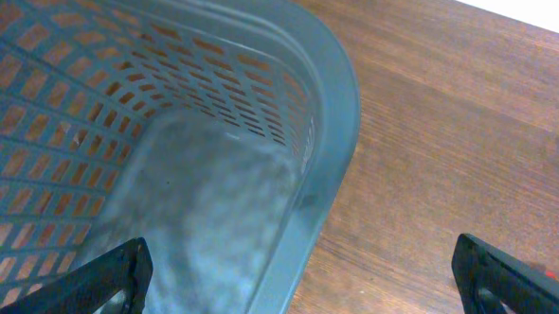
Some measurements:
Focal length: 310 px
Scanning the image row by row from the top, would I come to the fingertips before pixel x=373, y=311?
yes
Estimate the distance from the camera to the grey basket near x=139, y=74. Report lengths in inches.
around 13.5 in
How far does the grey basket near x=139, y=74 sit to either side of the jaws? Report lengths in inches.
left 7.2 in
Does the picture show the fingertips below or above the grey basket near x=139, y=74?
below
